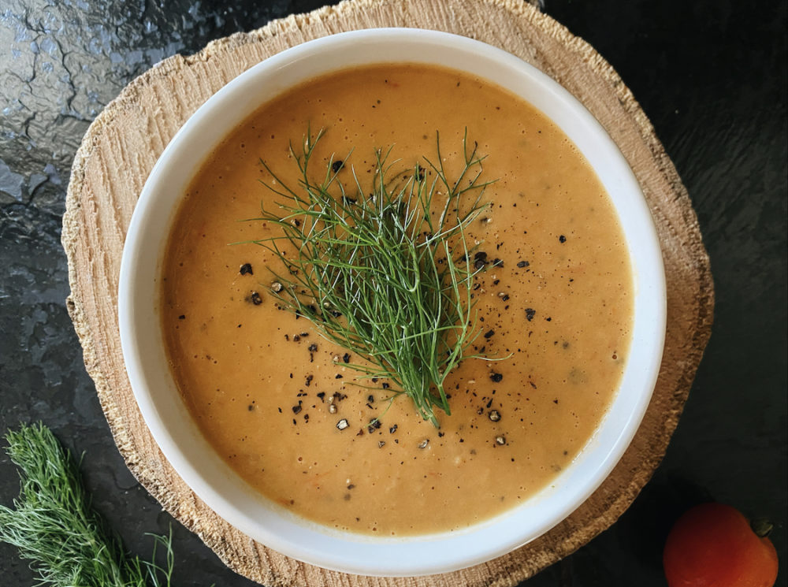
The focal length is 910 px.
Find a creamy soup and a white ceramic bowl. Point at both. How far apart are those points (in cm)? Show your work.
Creamy soup: at (312, 380), depth ≈ 26.6 cm
White ceramic bowl: at (189, 435), depth ≈ 26.8 cm
Difference across the image ≈ 4.0 cm
Depth difference = 26.8 - 26.6 = 0.2 cm
Distance = √(difference across the image² + depth difference²) = √(4.0² + 0.2²) = 4.0 cm
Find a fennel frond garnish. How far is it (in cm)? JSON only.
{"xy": [384, 266], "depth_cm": 26.6}
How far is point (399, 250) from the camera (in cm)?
26.1
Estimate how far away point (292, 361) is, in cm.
26.5
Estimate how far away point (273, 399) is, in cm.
26.6
